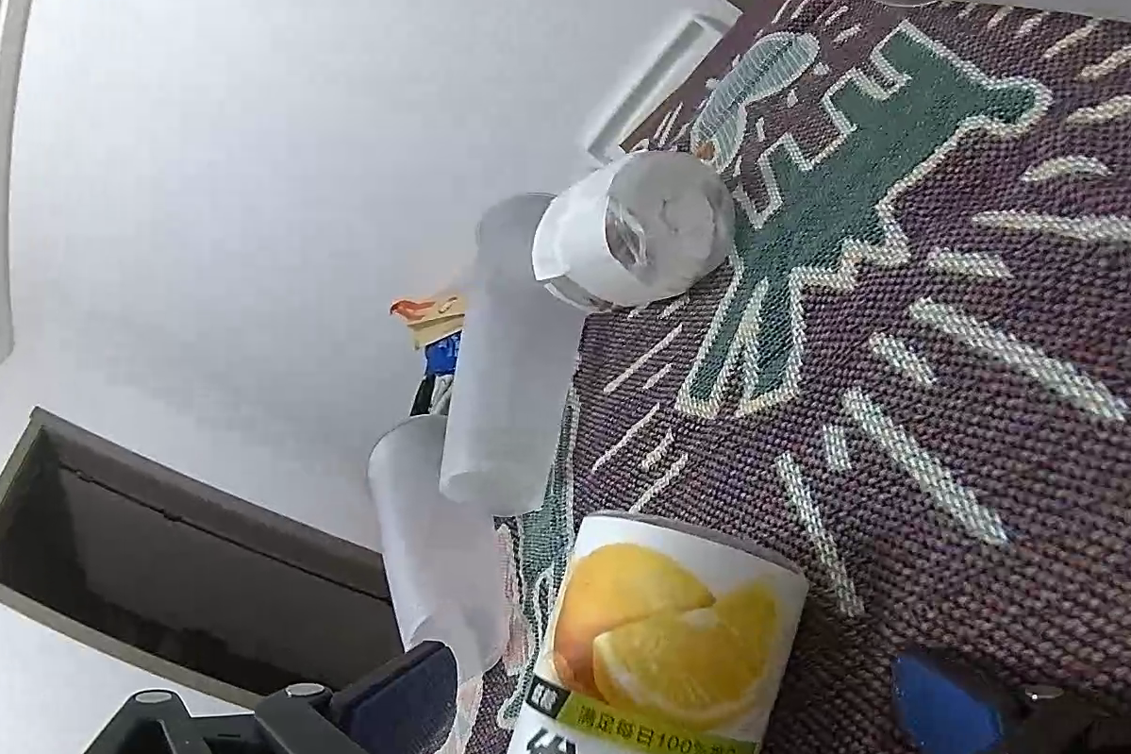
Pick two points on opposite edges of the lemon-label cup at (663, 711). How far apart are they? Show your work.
True span ≈ 5.7 cm
Opposite edges: (532, 671), (761, 741)
Apparent span = √((761 − 532)² + (741 − 671)²) = 239 px
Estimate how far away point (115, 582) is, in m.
2.50
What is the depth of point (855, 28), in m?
0.28
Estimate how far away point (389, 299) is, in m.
1.99
